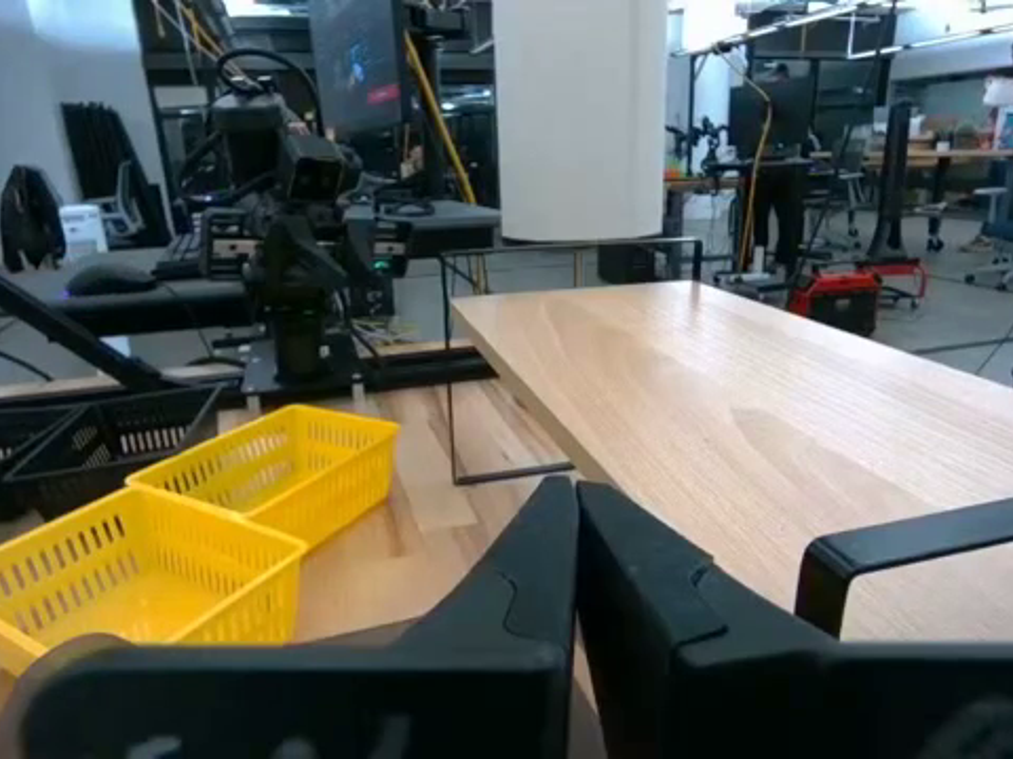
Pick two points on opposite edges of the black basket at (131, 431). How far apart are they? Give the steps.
Real size ≈ 17.6 cm
Edge pixels: (16, 495), (208, 388)
Apparent size = sqrt((208 - 16)^2 + (495 - 388)^2) = 220 px
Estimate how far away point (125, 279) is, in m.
1.03
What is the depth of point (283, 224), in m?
0.54
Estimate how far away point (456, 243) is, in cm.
112.3
